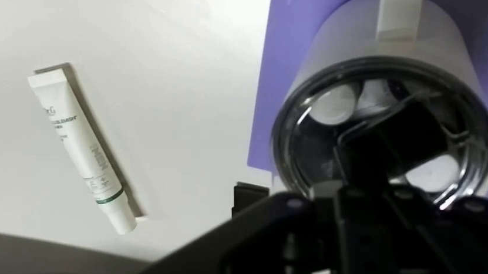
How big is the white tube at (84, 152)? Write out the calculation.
True size ≈ 14.2 cm
Endpoints: (43, 72), (126, 233)
Size in pixels = √((126 - 43)² + (233 - 72)²) = 181 px
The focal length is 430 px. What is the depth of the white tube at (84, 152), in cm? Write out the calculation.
Depth = focal length × true size / size in pixels = 430 × 14.2 / 181 = 33.7 cm
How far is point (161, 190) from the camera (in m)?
0.351
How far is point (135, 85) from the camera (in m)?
0.302
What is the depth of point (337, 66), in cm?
15.5
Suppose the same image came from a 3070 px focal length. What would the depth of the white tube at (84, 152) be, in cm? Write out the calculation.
Depth = focal length × true size / size in pixels = 3070 × 14.2 / 181 = 240.9 cm
